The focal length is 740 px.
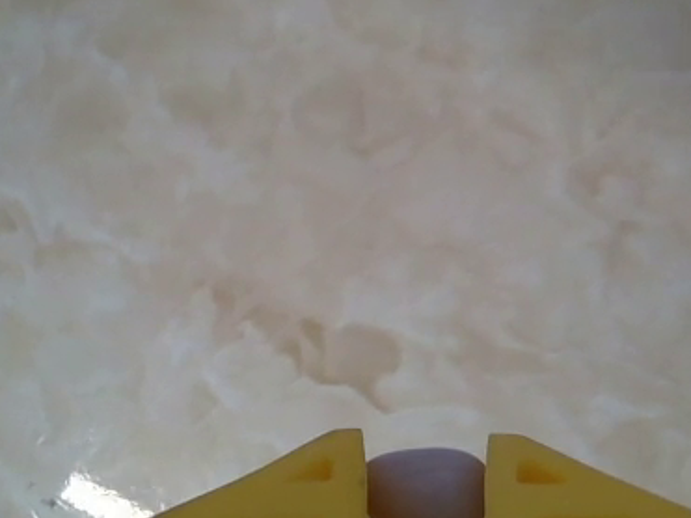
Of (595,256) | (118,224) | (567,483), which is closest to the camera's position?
(567,483)

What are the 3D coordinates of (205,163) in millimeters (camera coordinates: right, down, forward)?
(-54, -38, 290)

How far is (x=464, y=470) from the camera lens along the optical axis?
0.090 meters

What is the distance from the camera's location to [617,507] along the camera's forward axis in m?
0.071

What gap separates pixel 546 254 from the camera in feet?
0.862

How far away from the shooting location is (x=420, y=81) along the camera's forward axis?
0.898ft

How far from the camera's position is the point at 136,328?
0.294 meters

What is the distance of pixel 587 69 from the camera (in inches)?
10.27

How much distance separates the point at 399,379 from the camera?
273 millimetres

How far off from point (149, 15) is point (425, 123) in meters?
0.121

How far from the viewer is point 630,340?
0.840 feet

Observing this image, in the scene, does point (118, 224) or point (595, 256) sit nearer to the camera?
point (595, 256)

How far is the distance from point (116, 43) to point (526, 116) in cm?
16.6

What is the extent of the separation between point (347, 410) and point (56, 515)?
4.68 inches

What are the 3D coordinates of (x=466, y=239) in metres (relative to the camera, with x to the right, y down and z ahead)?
(0.045, -0.007, 0.269)

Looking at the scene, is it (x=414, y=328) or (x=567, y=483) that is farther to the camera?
(x=414, y=328)

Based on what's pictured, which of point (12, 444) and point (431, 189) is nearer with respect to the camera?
point (431, 189)

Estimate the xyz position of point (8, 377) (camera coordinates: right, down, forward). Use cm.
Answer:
(-13.0, 4.5, 30.4)

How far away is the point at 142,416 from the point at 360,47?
0.163 m

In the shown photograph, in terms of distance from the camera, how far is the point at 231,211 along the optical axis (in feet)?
0.942

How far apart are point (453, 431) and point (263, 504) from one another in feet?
0.659

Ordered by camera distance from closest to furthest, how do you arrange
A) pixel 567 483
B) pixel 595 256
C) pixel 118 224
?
1. pixel 567 483
2. pixel 595 256
3. pixel 118 224

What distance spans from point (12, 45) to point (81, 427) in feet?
0.512
